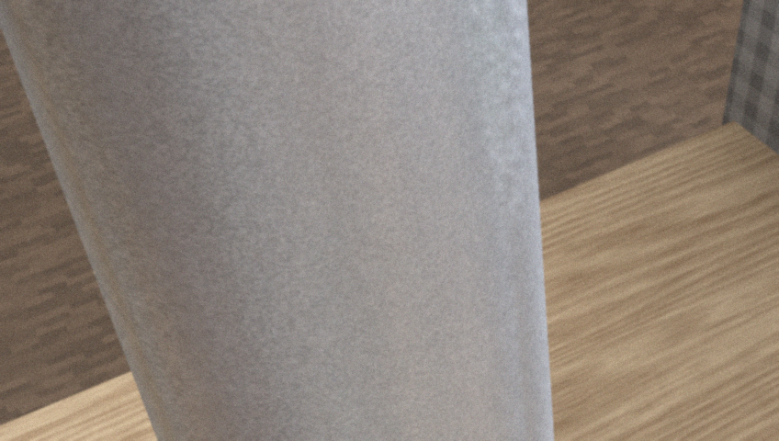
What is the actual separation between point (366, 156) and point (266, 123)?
0.017 metres

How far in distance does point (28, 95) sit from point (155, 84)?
40mm

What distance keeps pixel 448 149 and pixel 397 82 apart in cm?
1.9

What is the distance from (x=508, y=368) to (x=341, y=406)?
3.6 centimetres

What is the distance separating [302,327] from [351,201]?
0.026 meters

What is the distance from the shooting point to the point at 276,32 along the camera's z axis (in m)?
0.183

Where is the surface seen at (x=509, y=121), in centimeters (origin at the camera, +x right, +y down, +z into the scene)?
(1.9, -1.6, 22.3)

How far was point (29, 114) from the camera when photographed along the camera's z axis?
8.266 ft

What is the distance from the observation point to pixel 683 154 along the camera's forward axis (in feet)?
3.369

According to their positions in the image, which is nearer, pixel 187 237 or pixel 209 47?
pixel 209 47

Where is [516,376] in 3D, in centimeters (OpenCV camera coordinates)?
(2.3, 2.9, 25.8)

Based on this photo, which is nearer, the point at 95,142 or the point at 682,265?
the point at 95,142

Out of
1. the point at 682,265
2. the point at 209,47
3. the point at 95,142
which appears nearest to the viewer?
the point at 209,47

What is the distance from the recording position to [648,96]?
252.8 centimetres

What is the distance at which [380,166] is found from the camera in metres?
0.204

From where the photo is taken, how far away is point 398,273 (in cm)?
21.9

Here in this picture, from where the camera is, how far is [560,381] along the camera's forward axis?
2.829 ft

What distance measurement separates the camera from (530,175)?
0.243 meters

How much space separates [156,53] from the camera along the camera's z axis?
186 millimetres

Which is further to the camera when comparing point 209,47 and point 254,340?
point 254,340

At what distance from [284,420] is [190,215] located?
0.049 meters

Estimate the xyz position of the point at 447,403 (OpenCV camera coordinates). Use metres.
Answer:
(0.010, 0.032, 0.244)

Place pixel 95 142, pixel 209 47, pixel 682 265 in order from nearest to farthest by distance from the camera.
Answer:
pixel 209 47, pixel 95 142, pixel 682 265
